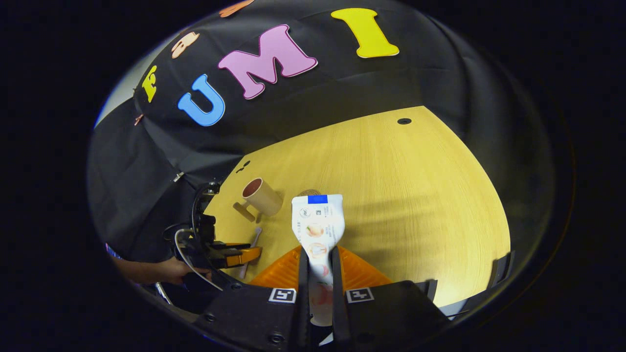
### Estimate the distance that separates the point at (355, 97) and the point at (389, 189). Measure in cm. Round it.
45

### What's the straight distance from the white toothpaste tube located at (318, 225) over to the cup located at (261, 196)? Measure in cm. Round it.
31

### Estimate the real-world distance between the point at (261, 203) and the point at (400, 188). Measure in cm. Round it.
35

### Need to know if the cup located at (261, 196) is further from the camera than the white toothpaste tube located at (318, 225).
yep

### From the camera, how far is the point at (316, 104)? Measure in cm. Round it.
59

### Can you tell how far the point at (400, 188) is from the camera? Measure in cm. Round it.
31

